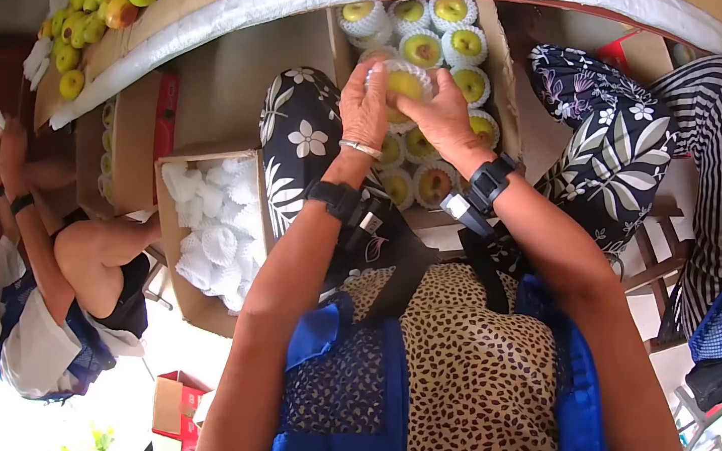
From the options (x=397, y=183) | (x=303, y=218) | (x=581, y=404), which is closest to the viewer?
(x=581, y=404)

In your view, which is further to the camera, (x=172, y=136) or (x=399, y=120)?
(x=172, y=136)

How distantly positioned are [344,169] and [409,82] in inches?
5.19

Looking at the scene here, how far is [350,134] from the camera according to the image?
33.0cm

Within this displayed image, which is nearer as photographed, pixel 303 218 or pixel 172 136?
pixel 303 218

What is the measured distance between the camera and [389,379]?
184mm

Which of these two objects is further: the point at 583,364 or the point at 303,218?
the point at 303,218

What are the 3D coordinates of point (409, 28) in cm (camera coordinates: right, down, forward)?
(7.2, -34.2, 45.2)

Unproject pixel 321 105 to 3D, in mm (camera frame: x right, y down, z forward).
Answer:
(-56, -157, 386)

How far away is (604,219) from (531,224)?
0.109m

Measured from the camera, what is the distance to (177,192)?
1.830 feet

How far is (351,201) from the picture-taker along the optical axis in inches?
12.78

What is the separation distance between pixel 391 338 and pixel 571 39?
761 mm

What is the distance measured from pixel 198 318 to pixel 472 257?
643 millimetres

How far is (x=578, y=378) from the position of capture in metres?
0.141

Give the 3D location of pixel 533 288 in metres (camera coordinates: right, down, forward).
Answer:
(0.193, 0.074, 0.305)

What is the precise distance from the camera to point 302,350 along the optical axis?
0.228 metres

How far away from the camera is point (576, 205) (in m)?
0.289

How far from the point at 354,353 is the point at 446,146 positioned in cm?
23.1

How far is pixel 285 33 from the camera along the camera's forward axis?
0.692 meters

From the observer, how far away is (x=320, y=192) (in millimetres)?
318

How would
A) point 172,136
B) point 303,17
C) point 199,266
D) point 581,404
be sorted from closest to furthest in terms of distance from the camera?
point 581,404 → point 199,266 → point 303,17 → point 172,136

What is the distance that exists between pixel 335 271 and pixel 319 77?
0.268 metres
